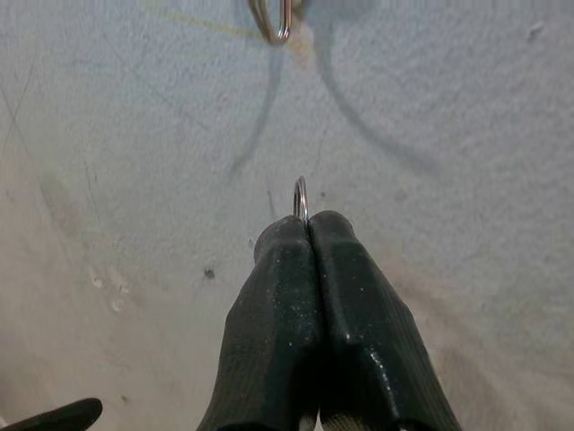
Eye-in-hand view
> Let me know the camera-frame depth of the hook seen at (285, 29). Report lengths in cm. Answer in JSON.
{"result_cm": 14}
